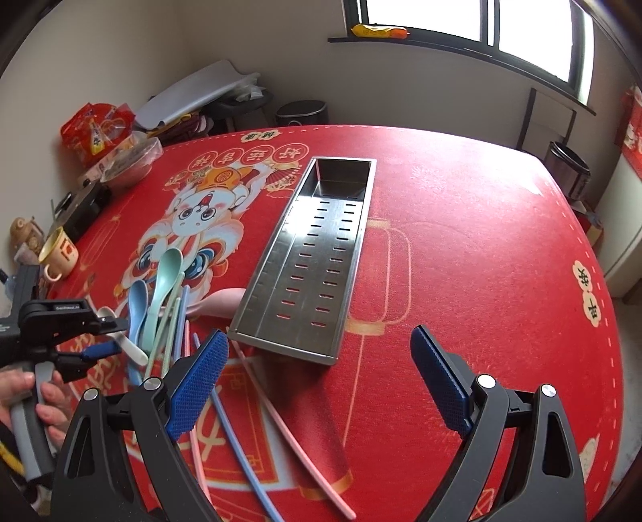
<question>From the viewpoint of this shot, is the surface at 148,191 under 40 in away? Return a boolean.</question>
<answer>True</answer>
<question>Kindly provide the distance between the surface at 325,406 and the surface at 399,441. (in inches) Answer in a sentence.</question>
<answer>The 3D distance between the surface at 325,406 and the surface at 399,441 comes to 2.9 in.</answer>
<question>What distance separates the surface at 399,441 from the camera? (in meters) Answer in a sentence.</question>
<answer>From where the picture was taken, the surface at 399,441 is about 0.163 m away.</answer>
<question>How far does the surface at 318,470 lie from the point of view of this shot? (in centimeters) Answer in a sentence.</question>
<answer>The range from the camera to the surface at 318,470 is 15.7 cm.</answer>
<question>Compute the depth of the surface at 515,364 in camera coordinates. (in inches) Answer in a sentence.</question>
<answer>The range from the camera to the surface at 515,364 is 7.0 in.</answer>
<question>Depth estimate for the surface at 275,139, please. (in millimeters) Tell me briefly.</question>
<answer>The surface at 275,139 sits 497 mm from the camera.</answer>
